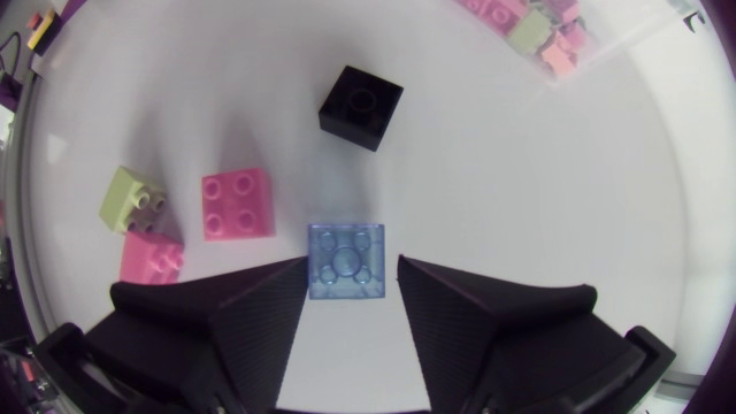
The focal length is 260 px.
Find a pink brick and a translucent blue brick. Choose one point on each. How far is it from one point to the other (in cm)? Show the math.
Pink brick: pixel (236, 191), depth ≈ 10.6 cm
Translucent blue brick: pixel (346, 246), depth ≈ 12.0 cm
Gap in the image plane ≈ 5.5 cm
Depth gap = 12.0 - 10.6 = 1.4 cm
Total distance = √(gap in the image plane² + depth gap²) = √(5.5² + 1.4²) = 5.7 cm
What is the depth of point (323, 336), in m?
0.118
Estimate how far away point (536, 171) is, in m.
0.146
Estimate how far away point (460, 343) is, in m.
0.060
